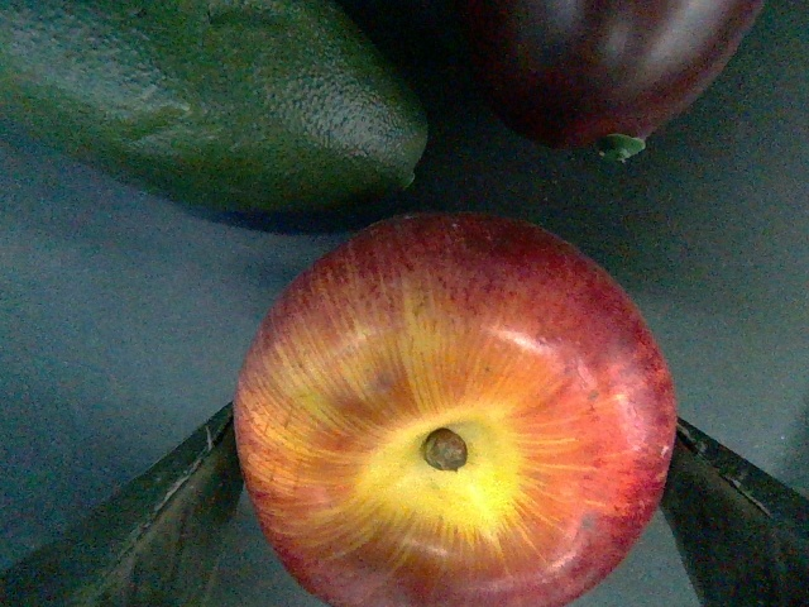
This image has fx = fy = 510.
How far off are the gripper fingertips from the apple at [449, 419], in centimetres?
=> About 2.8 cm from the apple at [449, 419].
